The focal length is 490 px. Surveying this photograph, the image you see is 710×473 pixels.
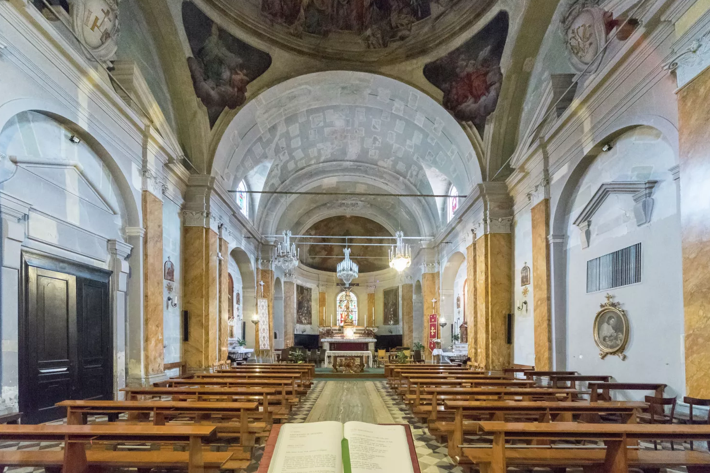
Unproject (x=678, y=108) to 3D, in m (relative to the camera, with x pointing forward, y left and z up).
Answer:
(6.28, -4.17, 1.64)

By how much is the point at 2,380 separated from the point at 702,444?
838 cm

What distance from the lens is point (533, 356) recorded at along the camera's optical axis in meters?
11.5

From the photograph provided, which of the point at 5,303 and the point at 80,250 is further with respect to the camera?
the point at 80,250

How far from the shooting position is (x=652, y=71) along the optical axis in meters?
7.00

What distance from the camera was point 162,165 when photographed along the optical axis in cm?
1174

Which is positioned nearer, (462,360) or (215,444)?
(215,444)

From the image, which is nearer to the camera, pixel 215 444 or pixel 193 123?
pixel 215 444

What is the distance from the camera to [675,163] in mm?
6743

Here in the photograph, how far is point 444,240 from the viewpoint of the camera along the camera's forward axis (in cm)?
2083

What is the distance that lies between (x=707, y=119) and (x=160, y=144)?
10.3 meters

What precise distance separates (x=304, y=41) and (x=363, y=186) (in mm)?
11727

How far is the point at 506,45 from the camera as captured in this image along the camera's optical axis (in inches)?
492

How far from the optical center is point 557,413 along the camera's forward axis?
597cm

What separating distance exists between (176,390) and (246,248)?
1396cm

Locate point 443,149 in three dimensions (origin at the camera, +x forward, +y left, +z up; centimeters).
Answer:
(1694, -305, 300)

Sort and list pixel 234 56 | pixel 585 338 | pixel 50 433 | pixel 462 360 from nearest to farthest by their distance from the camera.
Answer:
pixel 50 433
pixel 585 338
pixel 234 56
pixel 462 360

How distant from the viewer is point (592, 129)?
349 inches

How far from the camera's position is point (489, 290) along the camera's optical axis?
1355 cm

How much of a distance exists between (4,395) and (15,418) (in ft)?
1.57

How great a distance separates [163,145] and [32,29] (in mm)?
4684

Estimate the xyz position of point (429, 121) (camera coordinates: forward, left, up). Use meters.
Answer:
(15.97, -2.44, 3.73)

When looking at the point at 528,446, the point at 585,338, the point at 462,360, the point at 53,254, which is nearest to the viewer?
the point at 528,446
